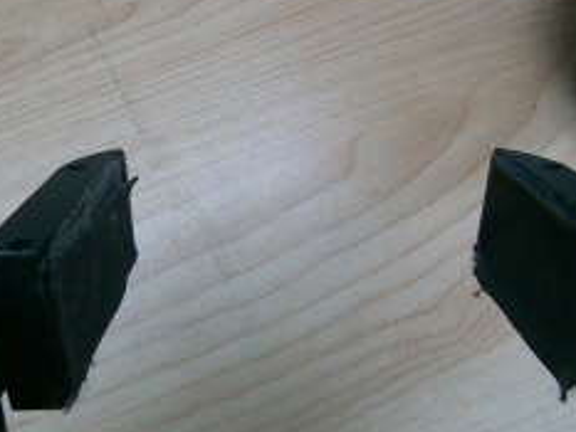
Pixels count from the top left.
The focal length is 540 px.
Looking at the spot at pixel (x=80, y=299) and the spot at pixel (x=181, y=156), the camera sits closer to the spot at pixel (x=80, y=299).
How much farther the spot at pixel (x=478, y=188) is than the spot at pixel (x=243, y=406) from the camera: 40mm.
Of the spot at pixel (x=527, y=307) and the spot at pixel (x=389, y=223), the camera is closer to the spot at pixel (x=527, y=307).
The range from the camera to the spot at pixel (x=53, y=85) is 196mm.
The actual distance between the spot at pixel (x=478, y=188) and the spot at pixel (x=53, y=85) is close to 161mm.
